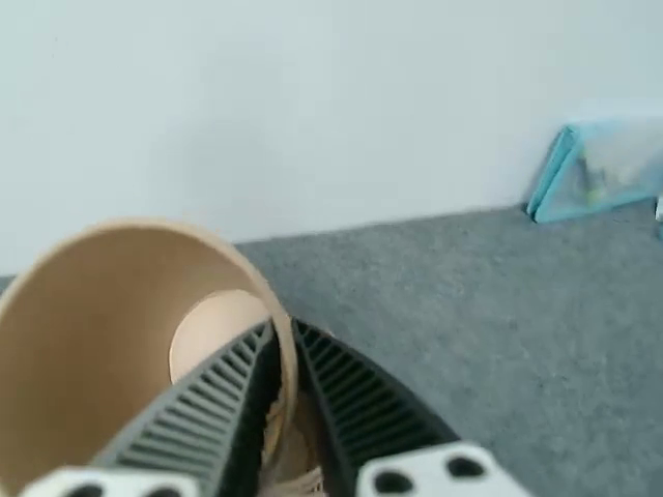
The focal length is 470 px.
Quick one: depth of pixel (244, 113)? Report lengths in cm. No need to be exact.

39 cm.

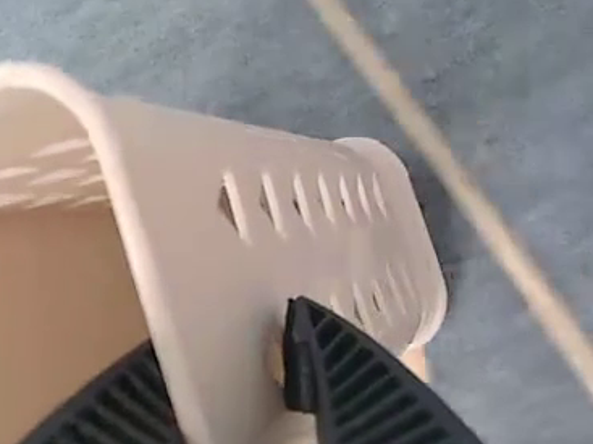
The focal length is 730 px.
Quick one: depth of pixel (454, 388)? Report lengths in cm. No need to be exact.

24 cm.

